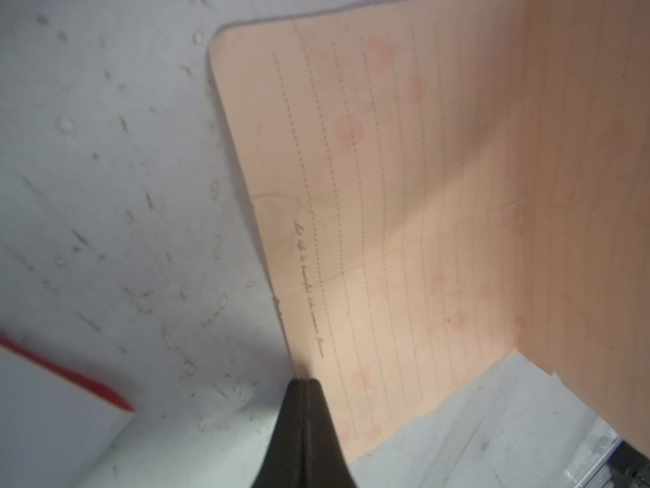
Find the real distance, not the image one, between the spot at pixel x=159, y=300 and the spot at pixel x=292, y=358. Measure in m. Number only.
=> 0.046
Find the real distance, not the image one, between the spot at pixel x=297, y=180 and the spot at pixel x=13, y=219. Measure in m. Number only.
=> 0.066
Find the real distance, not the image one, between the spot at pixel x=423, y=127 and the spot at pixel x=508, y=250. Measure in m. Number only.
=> 0.067
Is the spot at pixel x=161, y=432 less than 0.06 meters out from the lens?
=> No
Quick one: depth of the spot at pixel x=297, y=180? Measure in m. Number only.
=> 0.077
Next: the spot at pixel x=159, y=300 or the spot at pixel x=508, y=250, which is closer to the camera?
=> spot at pixel x=159, y=300
